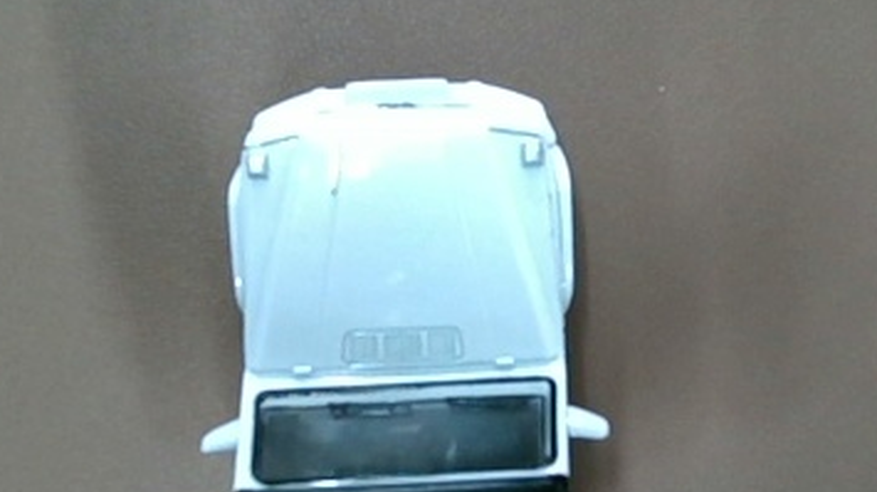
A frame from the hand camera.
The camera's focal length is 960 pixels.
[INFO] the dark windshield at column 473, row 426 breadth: 0.012 m
